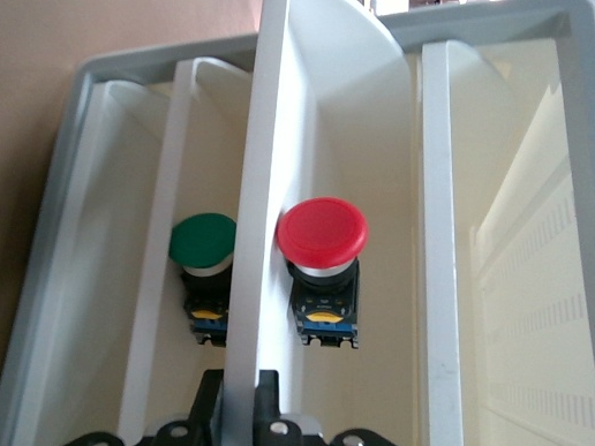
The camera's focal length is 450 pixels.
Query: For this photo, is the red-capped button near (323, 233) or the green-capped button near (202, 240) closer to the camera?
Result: Out of the red-capped button near (323, 233) and the green-capped button near (202, 240), closest to the camera is the red-capped button.
